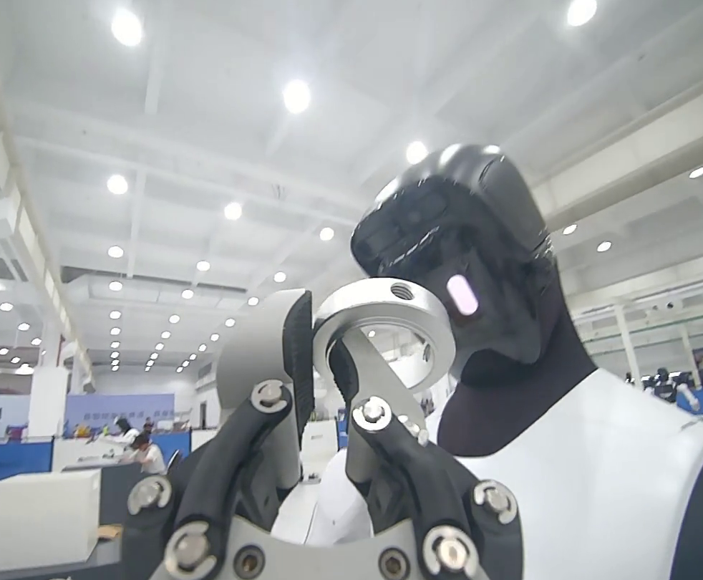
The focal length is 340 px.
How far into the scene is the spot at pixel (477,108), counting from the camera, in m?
4.0 meters.
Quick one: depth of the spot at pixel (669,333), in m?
5.7 meters.
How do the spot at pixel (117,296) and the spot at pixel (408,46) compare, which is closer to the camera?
The spot at pixel (408,46).
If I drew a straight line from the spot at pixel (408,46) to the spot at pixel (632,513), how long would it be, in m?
4.0 meters.
